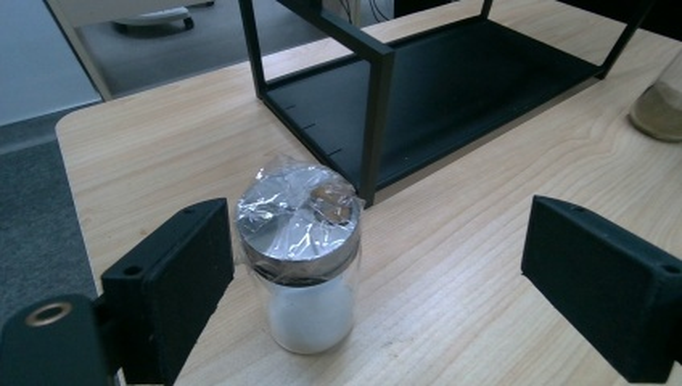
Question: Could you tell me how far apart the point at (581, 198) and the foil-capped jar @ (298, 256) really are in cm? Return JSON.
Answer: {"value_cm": 27.9}

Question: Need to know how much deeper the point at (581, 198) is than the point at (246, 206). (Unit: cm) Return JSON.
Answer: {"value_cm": 14.6}

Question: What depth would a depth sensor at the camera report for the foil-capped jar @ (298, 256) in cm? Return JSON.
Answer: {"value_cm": 14.0}

